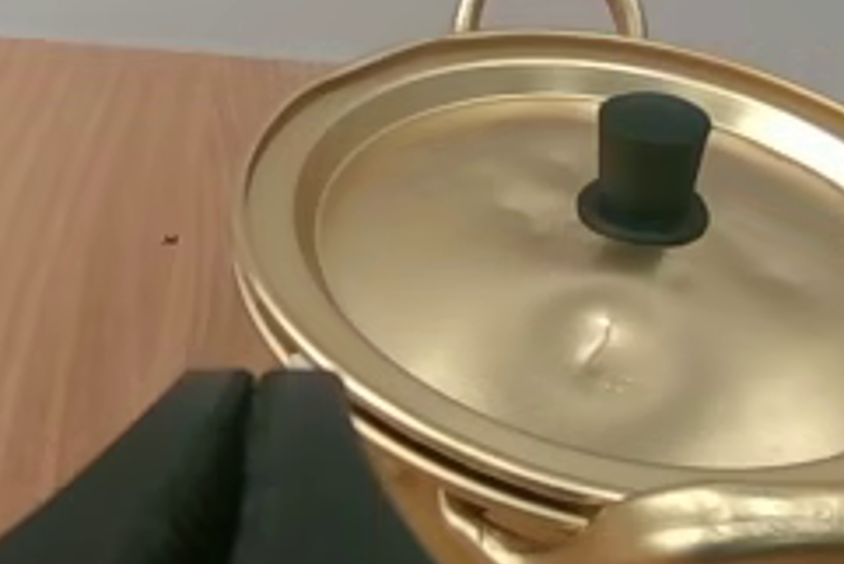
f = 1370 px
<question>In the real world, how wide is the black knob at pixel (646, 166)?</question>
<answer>2.0 cm</answer>
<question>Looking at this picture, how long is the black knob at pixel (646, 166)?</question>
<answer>3.1 cm</answer>
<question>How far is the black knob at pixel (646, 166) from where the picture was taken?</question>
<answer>27.3 cm</answer>
